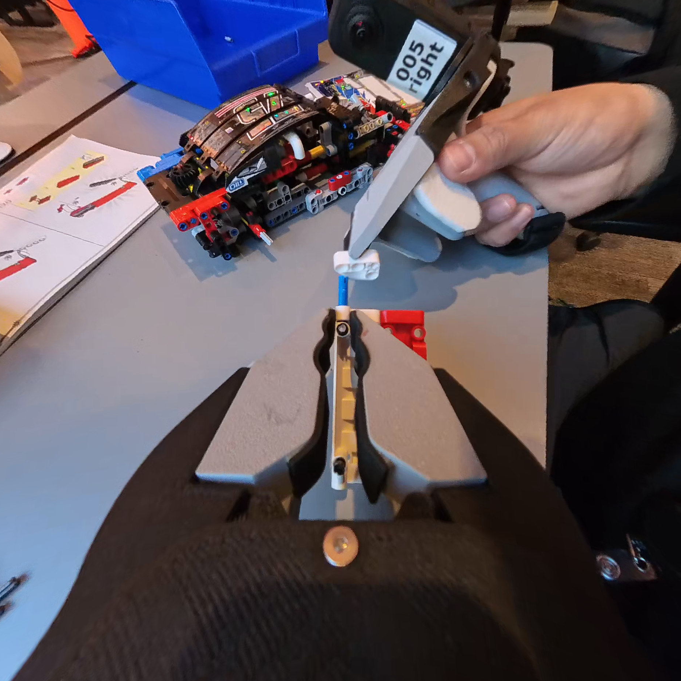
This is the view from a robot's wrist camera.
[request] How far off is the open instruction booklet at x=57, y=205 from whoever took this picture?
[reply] 30.2 cm
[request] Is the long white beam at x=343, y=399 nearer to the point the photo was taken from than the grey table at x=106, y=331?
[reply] yes
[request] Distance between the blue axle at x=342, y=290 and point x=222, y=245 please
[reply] 12.4 cm
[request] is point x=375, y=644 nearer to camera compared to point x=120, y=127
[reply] yes
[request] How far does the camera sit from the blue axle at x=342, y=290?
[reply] 15.3 cm
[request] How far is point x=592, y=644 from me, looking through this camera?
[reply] 4.0 cm
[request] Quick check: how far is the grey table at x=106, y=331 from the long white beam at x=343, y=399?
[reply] 19.4 cm
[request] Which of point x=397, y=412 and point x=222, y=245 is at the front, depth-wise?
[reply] point x=397, y=412
